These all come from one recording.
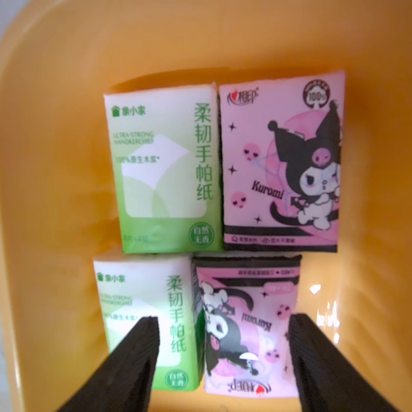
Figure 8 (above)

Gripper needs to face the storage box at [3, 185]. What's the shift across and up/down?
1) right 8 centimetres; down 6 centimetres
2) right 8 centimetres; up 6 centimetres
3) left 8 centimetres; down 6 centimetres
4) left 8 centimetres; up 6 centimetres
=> 4
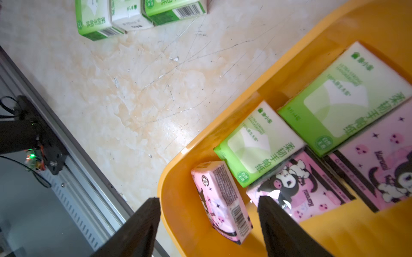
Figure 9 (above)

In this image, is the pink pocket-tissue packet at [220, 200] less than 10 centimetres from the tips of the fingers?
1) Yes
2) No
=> 1
